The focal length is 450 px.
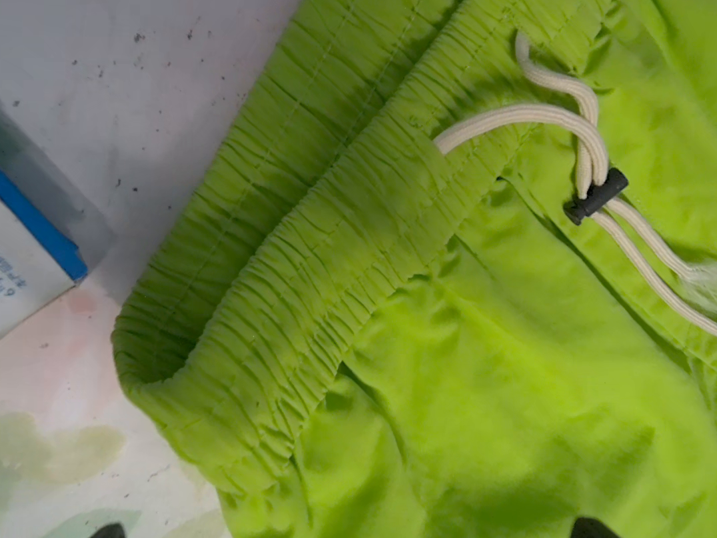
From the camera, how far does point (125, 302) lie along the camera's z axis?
0.422 ft

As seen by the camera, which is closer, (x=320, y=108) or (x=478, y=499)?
(x=320, y=108)

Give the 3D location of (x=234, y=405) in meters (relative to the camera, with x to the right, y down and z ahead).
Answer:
(-0.034, 0.034, 0.119)

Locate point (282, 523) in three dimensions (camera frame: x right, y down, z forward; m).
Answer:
(-0.024, 0.076, 0.141)

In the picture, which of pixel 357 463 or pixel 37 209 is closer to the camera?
pixel 37 209

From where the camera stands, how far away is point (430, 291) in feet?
0.541

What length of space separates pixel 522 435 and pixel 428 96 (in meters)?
0.132

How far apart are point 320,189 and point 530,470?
0.468 ft

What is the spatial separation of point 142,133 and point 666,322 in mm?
229

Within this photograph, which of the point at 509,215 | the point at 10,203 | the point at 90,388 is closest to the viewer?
the point at 10,203

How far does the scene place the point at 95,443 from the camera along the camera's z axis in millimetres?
137

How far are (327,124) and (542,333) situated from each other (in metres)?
0.109

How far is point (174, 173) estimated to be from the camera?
13.5 cm

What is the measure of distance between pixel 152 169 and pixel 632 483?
23.7cm

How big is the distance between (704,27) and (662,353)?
0.121 m

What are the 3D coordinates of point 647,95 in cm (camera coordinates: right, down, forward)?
(10.8, -6.1, 17.2)

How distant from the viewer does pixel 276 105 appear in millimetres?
138

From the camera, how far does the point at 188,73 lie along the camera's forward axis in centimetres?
13.3

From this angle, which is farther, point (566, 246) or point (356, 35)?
point (566, 246)

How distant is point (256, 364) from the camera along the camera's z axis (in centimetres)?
12.2

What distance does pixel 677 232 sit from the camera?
0.202 m

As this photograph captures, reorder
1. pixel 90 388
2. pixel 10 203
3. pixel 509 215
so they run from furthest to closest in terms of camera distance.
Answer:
pixel 509 215 > pixel 90 388 > pixel 10 203

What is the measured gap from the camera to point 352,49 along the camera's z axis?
5.69 inches
